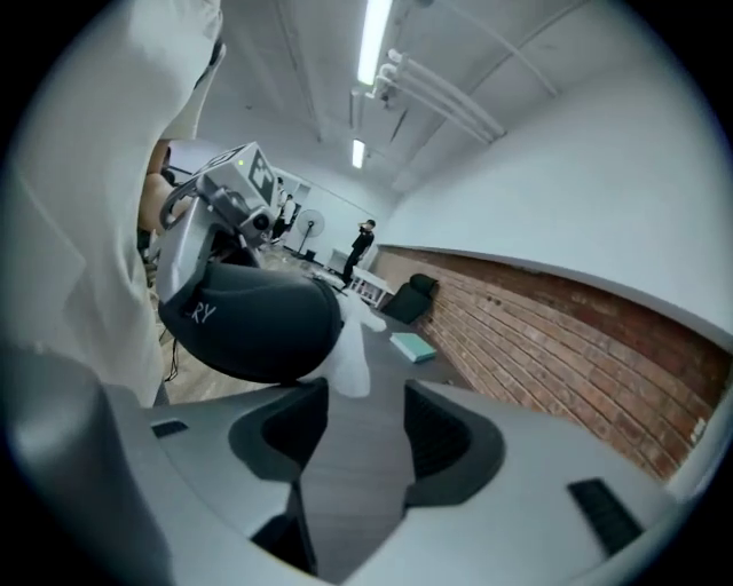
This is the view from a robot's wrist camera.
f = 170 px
Give a pixel on any case, and its distance along the optical axis in meters.
(412, 347), 0.8 meters
please estimate depth for the spot at pixel (402, 279)
No need to be exact.
That's 2.2 meters.
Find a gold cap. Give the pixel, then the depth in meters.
I don't see any gold cap in this image.
